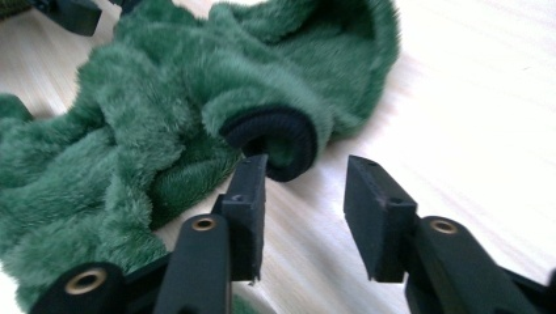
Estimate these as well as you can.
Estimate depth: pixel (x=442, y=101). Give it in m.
About 0.174 meters.

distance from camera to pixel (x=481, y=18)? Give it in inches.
About 8.3 inches.

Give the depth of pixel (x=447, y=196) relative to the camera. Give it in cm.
About 14.3 centimeters.

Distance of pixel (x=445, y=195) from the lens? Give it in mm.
About 144 millimeters.

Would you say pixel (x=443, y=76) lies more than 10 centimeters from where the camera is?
Yes.

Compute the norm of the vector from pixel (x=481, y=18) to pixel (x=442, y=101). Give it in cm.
About 9.3 centimeters.

